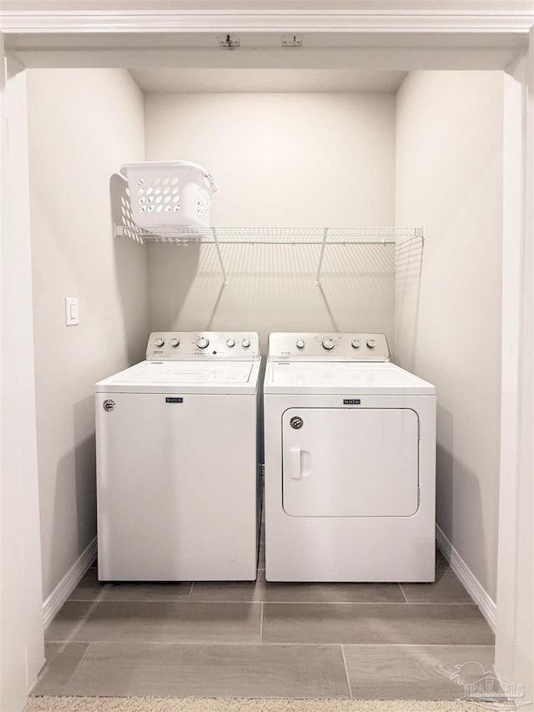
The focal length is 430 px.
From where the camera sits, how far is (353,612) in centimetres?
159

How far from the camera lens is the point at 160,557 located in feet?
5.72

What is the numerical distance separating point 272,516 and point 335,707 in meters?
0.65

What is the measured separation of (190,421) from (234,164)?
169 cm

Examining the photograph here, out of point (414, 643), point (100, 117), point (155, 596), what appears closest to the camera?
point (414, 643)

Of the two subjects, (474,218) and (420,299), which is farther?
(420,299)

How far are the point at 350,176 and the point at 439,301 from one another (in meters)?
1.08

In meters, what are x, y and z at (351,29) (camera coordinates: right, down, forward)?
(0.21, -0.80, 1.07)

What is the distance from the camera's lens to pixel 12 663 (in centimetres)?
116

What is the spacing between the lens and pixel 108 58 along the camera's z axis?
116cm

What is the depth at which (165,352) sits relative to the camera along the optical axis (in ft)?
8.18

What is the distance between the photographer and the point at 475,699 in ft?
4.04

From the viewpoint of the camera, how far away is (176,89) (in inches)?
101

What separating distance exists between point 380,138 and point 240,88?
0.88 m

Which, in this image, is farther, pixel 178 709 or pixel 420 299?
pixel 420 299

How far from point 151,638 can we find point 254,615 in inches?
14.3

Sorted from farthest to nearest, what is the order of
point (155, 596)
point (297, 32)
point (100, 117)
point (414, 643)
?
point (100, 117), point (155, 596), point (414, 643), point (297, 32)

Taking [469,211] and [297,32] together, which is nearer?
[297,32]

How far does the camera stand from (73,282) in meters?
1.78

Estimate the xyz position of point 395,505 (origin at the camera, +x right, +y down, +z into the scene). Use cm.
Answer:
(51, 59, 172)

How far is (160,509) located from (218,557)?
301mm

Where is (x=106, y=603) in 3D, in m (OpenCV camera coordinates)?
(-0.61, 0.94, 1.65)

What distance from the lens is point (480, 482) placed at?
1.64m
